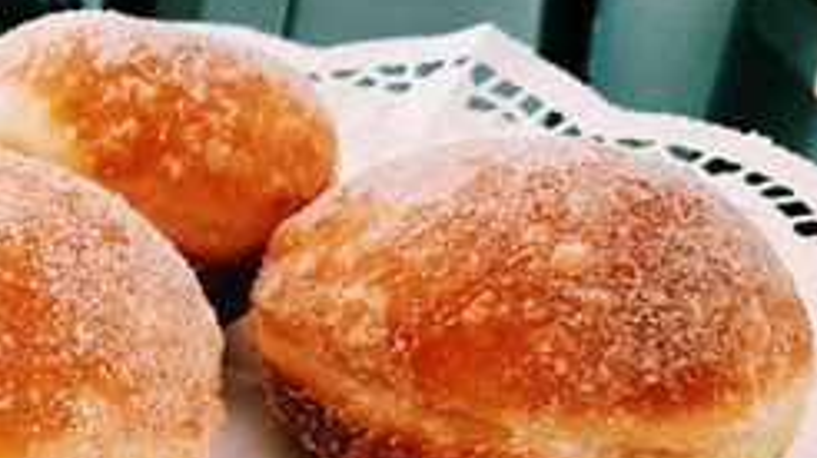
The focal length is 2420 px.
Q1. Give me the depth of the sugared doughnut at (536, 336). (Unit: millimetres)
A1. 378mm

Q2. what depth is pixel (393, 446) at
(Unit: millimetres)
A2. 385mm

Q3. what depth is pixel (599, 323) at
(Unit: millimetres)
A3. 378mm

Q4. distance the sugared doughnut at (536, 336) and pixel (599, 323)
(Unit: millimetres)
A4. 10mm

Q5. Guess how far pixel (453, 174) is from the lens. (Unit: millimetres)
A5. 406mm

